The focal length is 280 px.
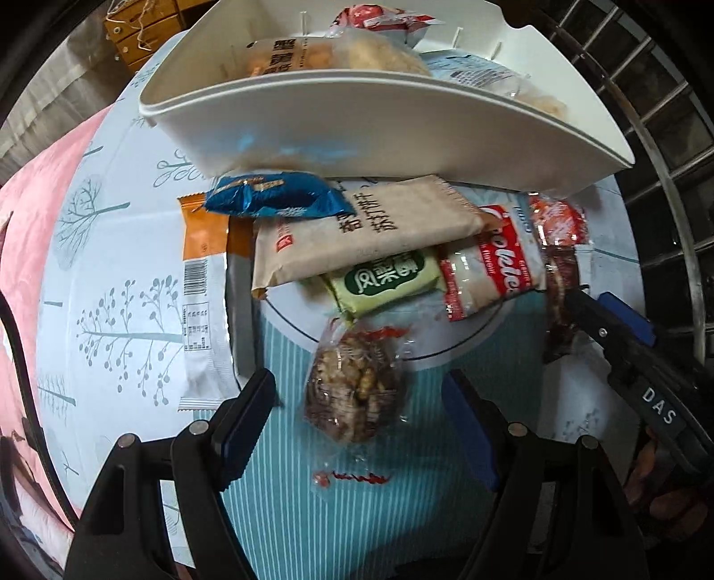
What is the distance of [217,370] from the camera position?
127 mm

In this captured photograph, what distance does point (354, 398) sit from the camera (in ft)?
0.385

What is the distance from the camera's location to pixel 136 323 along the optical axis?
0.466ft

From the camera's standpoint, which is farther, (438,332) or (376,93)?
(438,332)

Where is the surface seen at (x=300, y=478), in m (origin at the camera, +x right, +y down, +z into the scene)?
(-0.032, 0.104, 0.136)

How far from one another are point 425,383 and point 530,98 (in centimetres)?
23.7

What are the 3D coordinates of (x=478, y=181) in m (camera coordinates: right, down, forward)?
(0.085, -0.084, 0.165)

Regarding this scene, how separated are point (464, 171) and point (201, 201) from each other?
0.165 m

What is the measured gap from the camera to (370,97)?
9.2cm

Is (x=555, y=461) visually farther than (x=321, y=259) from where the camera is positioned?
No

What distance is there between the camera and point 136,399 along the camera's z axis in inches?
5.25

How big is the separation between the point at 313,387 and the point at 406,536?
0.132 meters

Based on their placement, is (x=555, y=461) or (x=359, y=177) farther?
(x=359, y=177)

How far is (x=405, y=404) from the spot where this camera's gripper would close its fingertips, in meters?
0.042

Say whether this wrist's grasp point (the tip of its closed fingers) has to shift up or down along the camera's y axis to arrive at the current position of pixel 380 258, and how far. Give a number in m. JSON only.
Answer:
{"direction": "up", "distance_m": 0.055}

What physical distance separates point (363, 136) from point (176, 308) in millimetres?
147

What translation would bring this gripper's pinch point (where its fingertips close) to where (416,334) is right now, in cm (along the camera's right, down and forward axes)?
(3.5, -1.7, 2.4)

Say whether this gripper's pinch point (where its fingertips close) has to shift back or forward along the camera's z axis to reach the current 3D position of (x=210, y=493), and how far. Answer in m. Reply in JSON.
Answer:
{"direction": "back", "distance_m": 0.085}

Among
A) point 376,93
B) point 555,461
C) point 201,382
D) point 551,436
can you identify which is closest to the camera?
point 555,461

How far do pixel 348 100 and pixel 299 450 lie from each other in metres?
0.178

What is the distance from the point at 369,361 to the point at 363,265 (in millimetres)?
46

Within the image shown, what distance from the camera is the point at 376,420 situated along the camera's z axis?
0.119m

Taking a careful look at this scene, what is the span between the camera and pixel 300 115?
0.101m

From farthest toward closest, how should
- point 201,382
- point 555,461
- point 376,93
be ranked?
point 201,382, point 376,93, point 555,461

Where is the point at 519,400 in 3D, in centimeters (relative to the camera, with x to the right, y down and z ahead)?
(11.1, 6.6, 15.4)

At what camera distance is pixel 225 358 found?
0.127 meters

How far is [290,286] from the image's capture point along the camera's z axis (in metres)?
0.153
